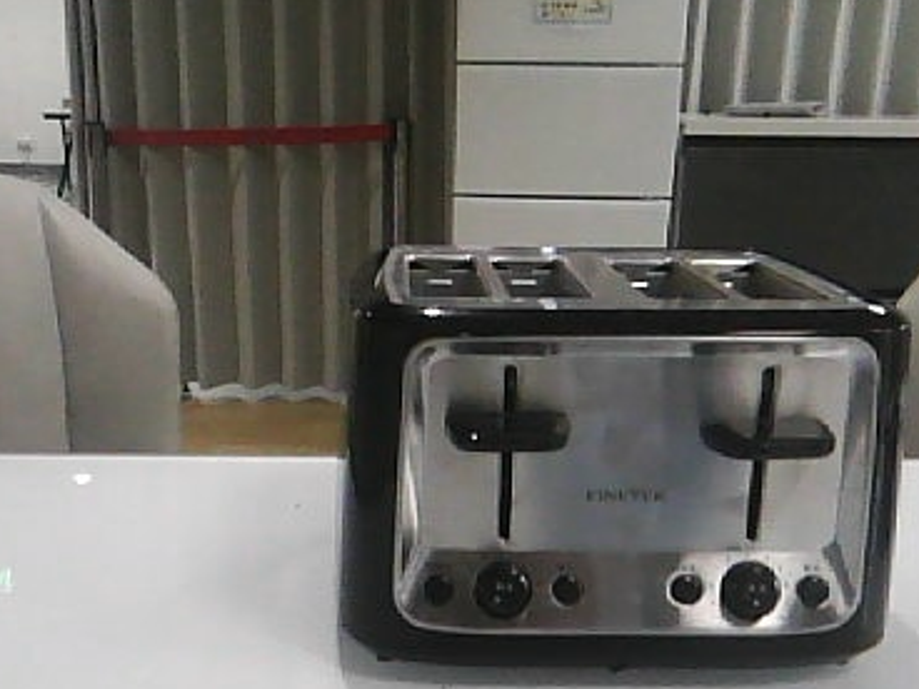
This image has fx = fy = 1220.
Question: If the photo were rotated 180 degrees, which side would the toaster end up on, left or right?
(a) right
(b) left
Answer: b

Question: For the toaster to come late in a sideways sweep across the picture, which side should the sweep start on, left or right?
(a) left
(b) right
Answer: a

